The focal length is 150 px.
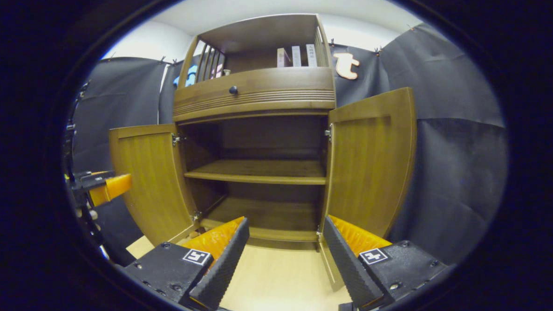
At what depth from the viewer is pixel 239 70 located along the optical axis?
0.755 metres

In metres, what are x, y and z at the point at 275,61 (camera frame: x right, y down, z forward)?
(-0.015, -0.635, 0.715)

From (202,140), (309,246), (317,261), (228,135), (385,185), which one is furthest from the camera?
(228,135)

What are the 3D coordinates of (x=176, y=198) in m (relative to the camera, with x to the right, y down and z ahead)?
(-0.410, 0.193, 0.481)

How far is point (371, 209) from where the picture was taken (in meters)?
0.169

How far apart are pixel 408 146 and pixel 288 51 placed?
82.7cm

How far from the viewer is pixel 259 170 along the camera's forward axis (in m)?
0.547

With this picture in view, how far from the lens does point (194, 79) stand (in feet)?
1.815

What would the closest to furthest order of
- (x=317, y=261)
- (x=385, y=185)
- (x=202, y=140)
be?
(x=385, y=185)
(x=317, y=261)
(x=202, y=140)

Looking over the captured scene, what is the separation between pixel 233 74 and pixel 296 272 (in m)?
0.814

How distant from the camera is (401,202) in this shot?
0.110 metres

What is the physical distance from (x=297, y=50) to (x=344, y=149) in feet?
2.060

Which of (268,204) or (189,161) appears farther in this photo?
(268,204)

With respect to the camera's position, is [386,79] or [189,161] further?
[386,79]

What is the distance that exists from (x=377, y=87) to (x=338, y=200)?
1032 millimetres

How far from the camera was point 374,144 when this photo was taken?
171 mm

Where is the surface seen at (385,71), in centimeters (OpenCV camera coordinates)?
(82.0, -76.3, 73.1)

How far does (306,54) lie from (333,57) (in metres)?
0.405

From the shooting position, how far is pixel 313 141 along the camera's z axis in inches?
30.23

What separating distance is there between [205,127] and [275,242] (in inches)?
28.41

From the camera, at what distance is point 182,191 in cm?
51.1

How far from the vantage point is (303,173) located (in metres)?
0.500

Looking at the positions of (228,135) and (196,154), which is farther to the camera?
(228,135)
